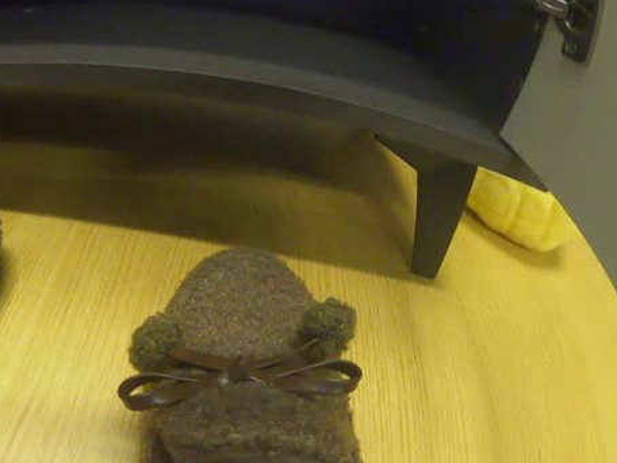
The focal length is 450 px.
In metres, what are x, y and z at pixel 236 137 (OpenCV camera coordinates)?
(-0.059, -0.095, 0.372)

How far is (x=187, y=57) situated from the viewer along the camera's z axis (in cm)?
20.5

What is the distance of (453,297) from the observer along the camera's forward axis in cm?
28.5

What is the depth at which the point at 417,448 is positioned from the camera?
0.184m

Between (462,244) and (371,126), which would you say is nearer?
(371,126)

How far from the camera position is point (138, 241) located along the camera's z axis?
23.7cm

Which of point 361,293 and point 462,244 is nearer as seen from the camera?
point 361,293

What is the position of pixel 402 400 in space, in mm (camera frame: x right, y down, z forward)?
(54, 93, 205)

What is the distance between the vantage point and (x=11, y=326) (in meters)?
0.164

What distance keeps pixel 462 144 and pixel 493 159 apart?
0.019m

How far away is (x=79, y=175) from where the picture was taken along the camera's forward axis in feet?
0.902

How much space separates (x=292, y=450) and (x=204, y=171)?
25.0 cm

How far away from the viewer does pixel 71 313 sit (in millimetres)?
183

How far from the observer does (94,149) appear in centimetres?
30.6

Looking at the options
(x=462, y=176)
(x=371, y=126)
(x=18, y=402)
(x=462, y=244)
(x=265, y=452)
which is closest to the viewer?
(x=265, y=452)

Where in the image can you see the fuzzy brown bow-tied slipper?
(245, 372)

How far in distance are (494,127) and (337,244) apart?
0.446 ft

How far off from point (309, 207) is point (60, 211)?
17.2 cm
